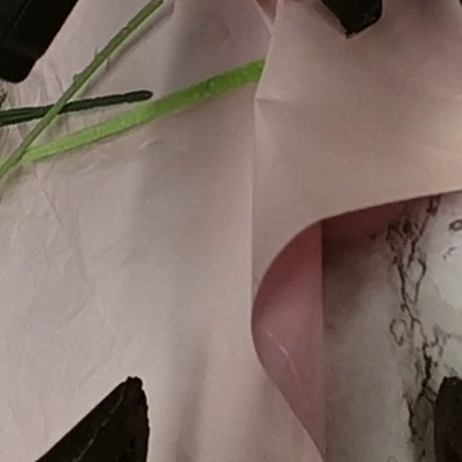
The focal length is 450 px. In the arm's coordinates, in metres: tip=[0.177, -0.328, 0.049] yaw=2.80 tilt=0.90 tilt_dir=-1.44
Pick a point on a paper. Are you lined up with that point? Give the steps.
Paper: at (125, 258)
Where the gripper would land if lowered straight down: (356, 384)
Offset right in the picture ≈ -0.105 m
Offset up in the picture ≈ 0.047 m
Picture right, in the arm's axes = (cos(yaw), sin(yaw)) = (cos(2.80), sin(2.80)) = (-0.942, 0.335)
Picture up, in the arm's axes = (-sin(yaw), cos(yaw)) = (-0.335, -0.942)
Move = offset right × picture right + offset up × picture up = -0.105 × (-0.942, 0.335) + 0.047 × (-0.335, -0.942) = (0.083, -0.079) m
New position = tip + move = (0.177, -0.328) + (0.083, -0.079) = (0.260, -0.407) m
Distance to move = √(0.083² + (-0.079)²) = 0.115 m
Lined up (within 0.02 m)? 0.115 ≥ 0.02, so no
